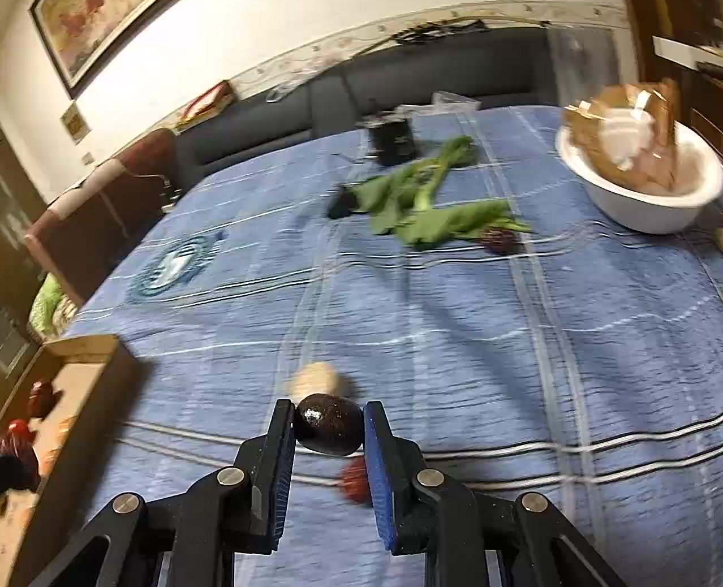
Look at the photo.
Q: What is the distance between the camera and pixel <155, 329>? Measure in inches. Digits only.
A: 11.7
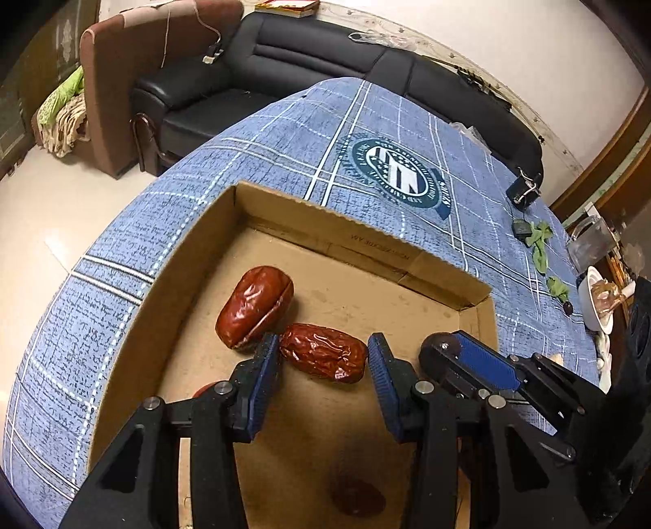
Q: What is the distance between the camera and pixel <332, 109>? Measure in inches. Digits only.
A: 11.9
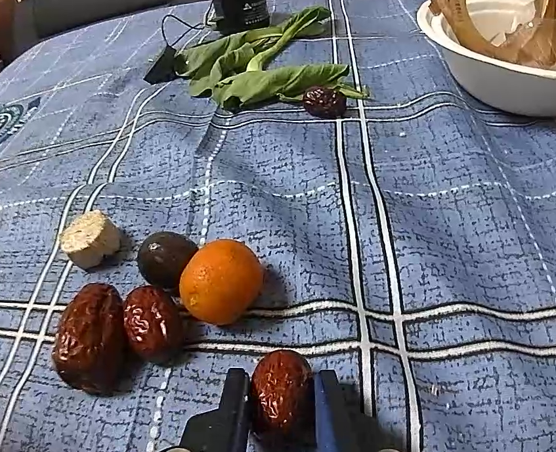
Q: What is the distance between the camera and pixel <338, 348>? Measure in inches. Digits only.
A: 5.2
